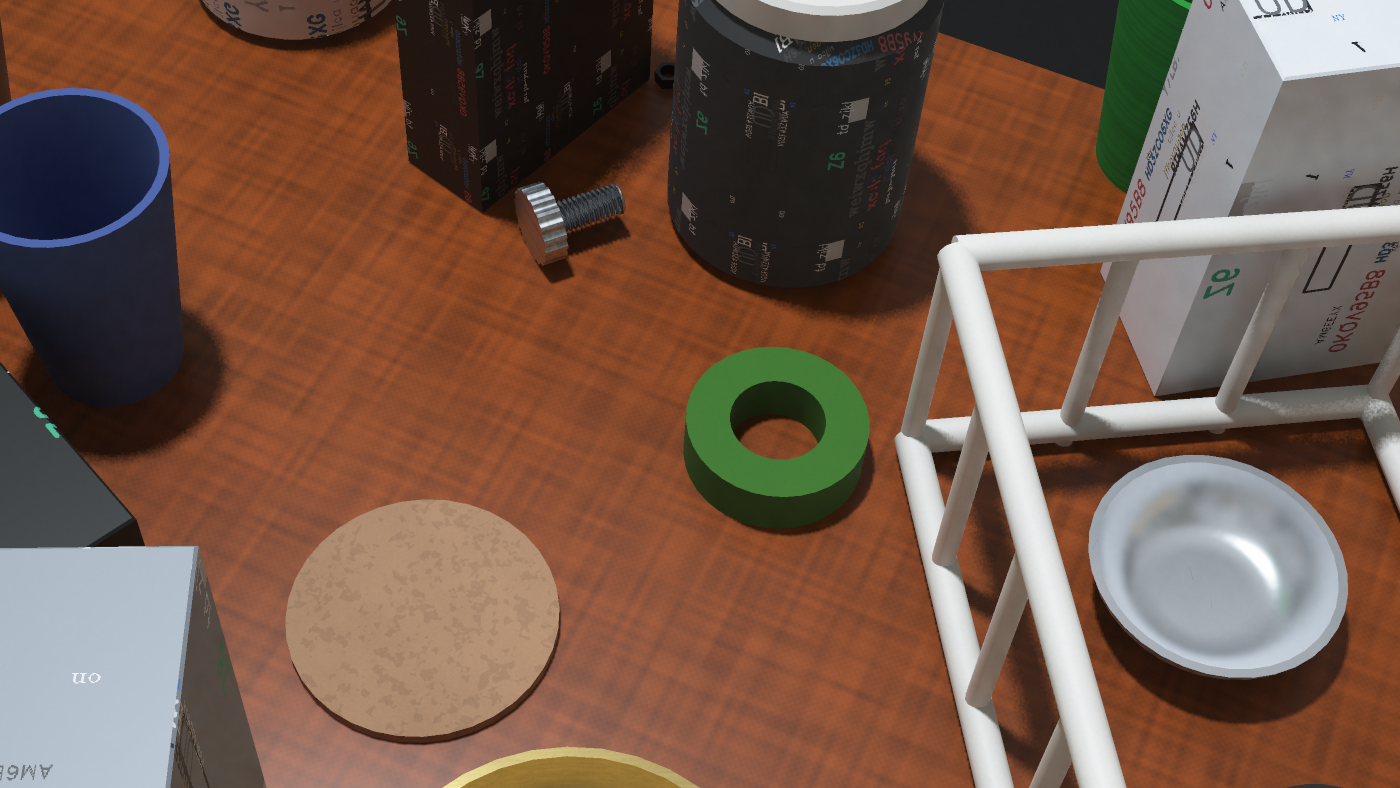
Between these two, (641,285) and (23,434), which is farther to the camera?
(641,285)

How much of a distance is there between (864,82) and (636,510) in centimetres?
15.8

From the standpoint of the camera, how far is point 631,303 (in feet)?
2.317

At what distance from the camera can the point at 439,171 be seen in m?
0.729

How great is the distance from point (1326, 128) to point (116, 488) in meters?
0.398

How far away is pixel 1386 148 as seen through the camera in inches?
23.87

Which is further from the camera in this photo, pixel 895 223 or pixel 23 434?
pixel 895 223

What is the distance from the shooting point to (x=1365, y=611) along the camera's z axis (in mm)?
647

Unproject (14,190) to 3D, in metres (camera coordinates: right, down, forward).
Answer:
(-0.220, -0.065, 0.635)

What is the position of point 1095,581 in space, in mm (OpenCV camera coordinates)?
(124, 59, 623)

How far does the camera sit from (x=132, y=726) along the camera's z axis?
0.403 m

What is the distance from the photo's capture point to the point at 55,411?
2.181 feet

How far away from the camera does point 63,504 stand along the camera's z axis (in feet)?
1.828

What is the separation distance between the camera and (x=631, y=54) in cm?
74.9

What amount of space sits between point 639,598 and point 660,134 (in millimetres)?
204

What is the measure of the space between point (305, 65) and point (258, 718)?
280 mm

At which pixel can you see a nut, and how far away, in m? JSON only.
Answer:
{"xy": [662, 71], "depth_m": 0.772}

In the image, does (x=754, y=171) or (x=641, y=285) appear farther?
(x=641, y=285)

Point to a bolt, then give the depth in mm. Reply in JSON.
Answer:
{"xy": [561, 217], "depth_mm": 695}
